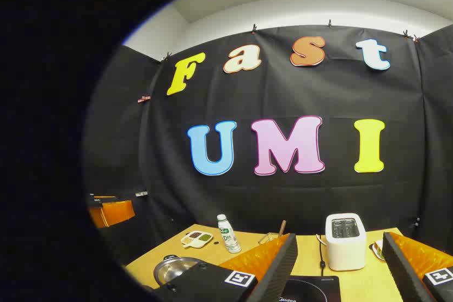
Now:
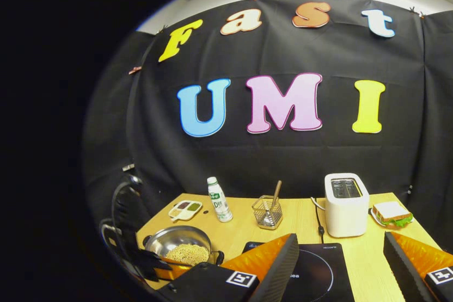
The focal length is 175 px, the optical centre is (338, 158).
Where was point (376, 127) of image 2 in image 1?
[378, 166]
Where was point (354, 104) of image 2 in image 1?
[354, 145]
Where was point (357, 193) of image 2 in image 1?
[357, 232]
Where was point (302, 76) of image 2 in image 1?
[303, 119]
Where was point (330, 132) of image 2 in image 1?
[333, 173]
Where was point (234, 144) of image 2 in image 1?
[243, 184]
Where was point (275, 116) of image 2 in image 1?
[280, 159]
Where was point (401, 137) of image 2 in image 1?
[404, 173]
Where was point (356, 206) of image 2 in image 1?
[355, 244]
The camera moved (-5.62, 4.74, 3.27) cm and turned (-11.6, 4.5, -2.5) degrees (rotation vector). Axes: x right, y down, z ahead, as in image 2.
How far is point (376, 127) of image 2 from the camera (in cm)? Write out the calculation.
Match in image 1: (378, 166)
Lens distortion: too large to triangulate
Estimated depth ≈ 92.2 cm
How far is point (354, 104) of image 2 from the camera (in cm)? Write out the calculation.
Match in image 1: (354, 145)
Lens distortion: too large to triangulate
Estimated depth ≈ 86.5 cm
